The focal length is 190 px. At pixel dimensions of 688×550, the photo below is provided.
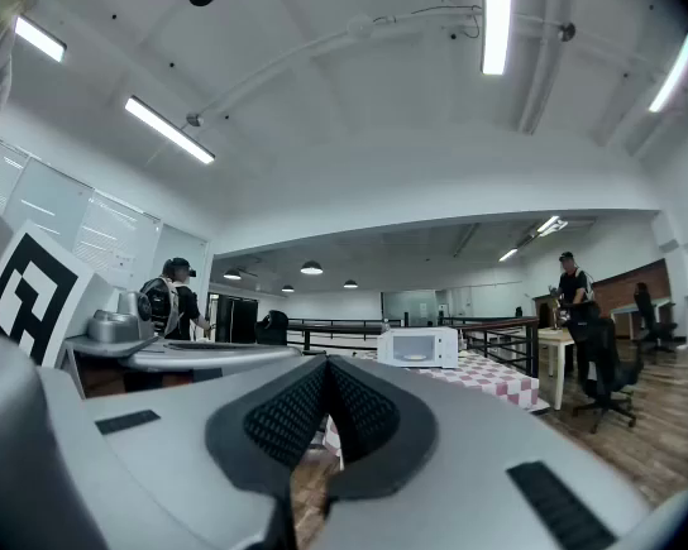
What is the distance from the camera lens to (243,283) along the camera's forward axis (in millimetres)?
5811

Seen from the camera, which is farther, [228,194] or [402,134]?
[228,194]

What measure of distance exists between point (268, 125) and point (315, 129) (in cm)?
71.4

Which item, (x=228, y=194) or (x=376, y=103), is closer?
(x=376, y=103)

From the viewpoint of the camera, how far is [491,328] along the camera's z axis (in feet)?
5.398

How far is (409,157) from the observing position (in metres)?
2.288

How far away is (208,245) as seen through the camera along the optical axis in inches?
116.66

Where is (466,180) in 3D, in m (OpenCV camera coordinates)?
(1.509, -1.138, 1.981)

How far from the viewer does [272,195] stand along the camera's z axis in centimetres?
299.0

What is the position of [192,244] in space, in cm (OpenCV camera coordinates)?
(-262.2, -51.0, 273.1)

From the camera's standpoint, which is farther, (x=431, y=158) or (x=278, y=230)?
(x=278, y=230)

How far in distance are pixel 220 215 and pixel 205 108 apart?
77.15 inches

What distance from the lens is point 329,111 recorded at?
2149 mm

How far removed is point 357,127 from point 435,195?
5.209 feet

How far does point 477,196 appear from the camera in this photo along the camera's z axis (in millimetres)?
1896

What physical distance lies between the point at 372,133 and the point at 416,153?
2.647 feet

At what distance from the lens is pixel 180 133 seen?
1.311 meters

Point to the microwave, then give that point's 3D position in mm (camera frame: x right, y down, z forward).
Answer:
(419, 348), at (535, 520, 1276)
